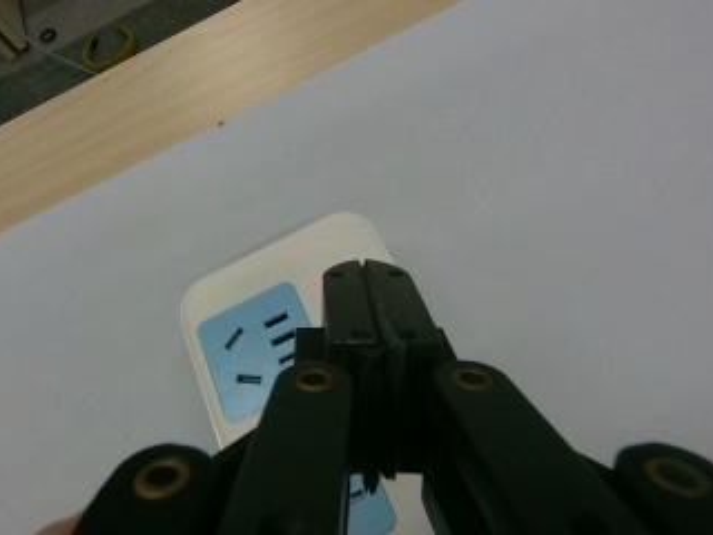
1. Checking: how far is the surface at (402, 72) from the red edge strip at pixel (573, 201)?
I don't see a red edge strip.
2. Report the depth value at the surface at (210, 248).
That's 19.9 centimeters.
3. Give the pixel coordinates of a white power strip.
(243, 324)
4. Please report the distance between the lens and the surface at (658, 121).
I'd estimate 19.2 centimeters.
